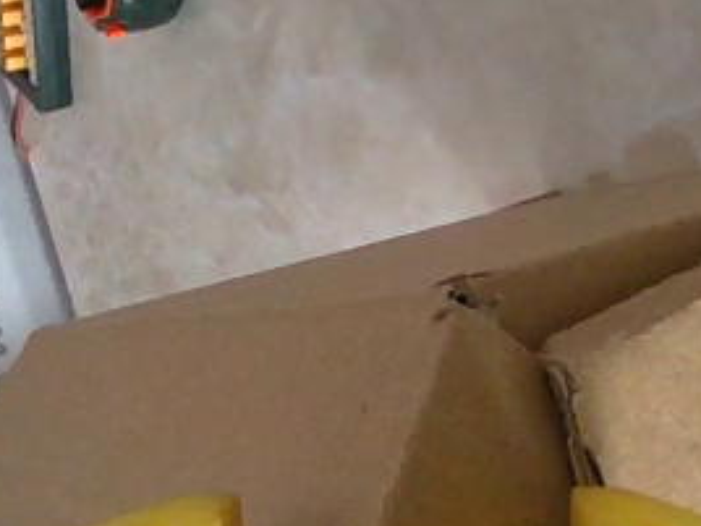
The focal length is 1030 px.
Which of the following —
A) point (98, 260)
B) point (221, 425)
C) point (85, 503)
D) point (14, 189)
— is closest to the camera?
point (221, 425)

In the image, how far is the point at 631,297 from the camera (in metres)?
0.11

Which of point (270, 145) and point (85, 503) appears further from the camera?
point (270, 145)

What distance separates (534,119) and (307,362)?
0.20m

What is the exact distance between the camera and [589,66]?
0.27 meters

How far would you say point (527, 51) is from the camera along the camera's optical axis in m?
0.29

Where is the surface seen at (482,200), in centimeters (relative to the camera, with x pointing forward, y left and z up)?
(32.7, -4.2, 2.0)

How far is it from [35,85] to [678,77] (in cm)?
42.7

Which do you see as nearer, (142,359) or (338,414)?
(338,414)

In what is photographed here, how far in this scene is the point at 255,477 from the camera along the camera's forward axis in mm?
107

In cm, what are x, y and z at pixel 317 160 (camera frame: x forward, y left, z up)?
(40.0, 1.2, 4.0)

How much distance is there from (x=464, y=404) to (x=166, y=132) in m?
0.43

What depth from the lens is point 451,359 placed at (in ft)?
0.30

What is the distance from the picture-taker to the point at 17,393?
0.20 metres

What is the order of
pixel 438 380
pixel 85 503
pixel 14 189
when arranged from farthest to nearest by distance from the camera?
pixel 14 189 → pixel 85 503 → pixel 438 380

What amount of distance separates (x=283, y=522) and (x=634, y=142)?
19.7 centimetres

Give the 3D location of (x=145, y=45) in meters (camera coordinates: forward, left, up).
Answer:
(0.495, 0.099, 0.105)

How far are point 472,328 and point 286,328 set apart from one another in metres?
0.03

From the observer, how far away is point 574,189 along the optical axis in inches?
11.47

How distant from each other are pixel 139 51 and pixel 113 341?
14.02 inches

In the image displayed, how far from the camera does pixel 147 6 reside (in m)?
0.43

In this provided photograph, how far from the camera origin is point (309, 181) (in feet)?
1.34

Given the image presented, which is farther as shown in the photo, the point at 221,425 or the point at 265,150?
the point at 265,150
